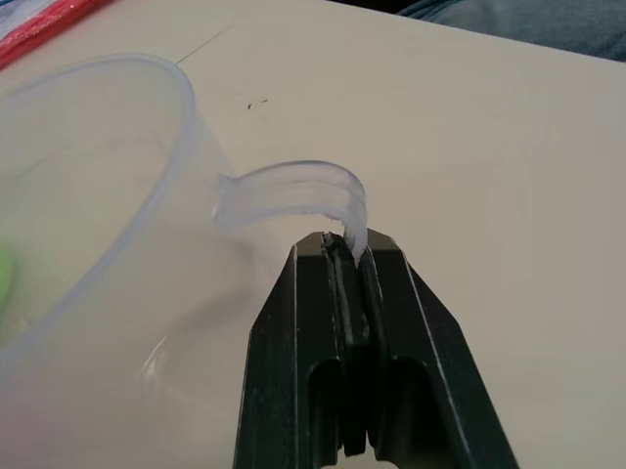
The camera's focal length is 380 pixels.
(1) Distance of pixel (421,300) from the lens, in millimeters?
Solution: Close to 65 mm.
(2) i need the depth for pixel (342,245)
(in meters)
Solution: It's roughly 0.077 m from the lens.
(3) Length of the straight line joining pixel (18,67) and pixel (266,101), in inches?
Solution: 14.4 in
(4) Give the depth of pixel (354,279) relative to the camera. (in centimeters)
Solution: The camera is 7.1 cm from pixel (354,279).
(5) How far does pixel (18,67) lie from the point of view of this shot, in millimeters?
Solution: 421 mm or so.
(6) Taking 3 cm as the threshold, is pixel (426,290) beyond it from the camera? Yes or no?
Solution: yes
